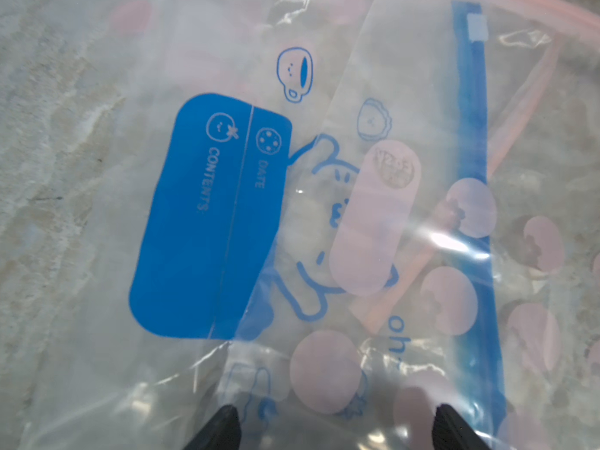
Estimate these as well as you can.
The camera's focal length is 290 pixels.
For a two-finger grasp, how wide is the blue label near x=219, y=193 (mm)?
51
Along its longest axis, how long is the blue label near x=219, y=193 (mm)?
101
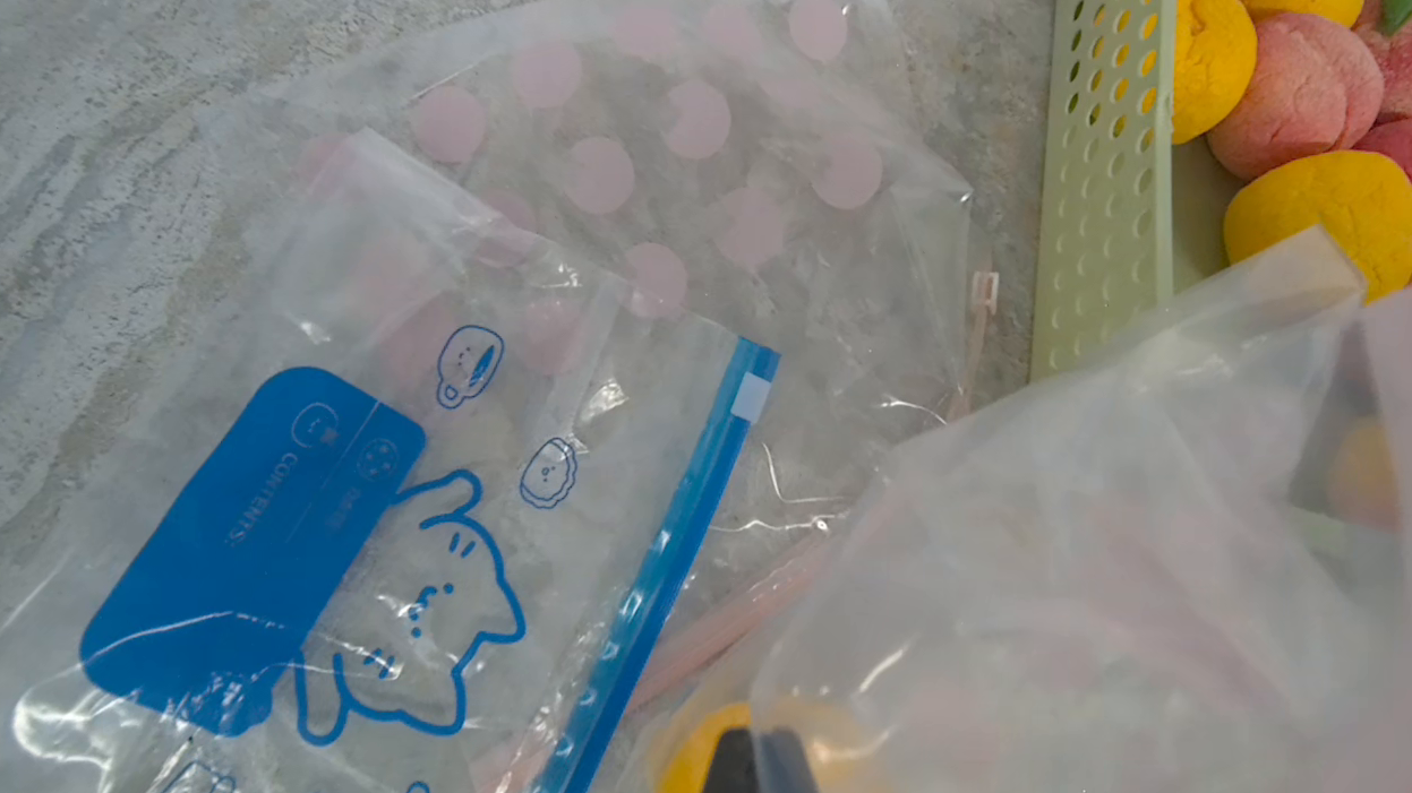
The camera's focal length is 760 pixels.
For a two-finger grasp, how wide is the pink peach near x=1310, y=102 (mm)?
53
